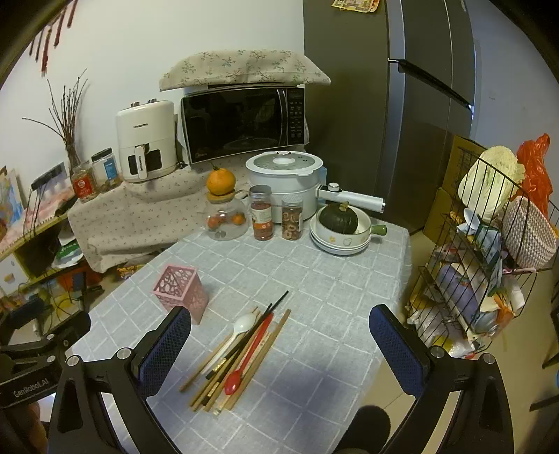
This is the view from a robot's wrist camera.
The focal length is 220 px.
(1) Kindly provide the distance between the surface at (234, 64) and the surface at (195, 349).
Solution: About 791mm
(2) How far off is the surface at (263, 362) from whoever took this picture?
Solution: About 341mm
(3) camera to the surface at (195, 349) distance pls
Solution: About 356mm
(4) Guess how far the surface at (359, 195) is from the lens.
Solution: About 595mm
